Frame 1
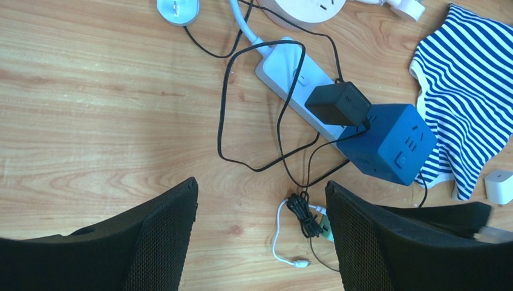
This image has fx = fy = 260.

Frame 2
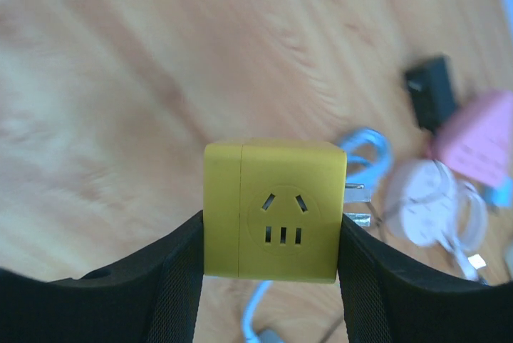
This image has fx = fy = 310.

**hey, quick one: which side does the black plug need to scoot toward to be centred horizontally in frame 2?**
left

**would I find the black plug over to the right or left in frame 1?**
right

